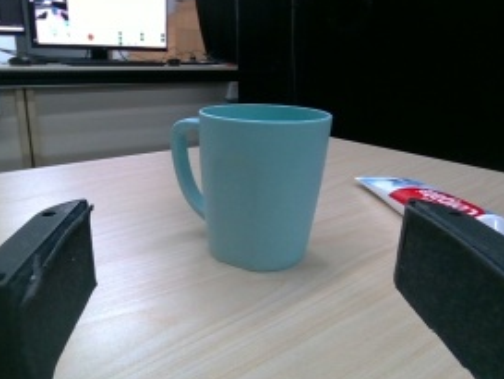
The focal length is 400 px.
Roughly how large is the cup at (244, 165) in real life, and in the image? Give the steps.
Real size: about 12.2 cm
Edge pixels: (228, 264), (255, 103)
Size in the image = sqrt((255 - 228)^2 + (264 - 103)^2) = 163 px
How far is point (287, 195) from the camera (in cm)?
24.5
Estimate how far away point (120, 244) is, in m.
0.30
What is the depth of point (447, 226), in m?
0.08
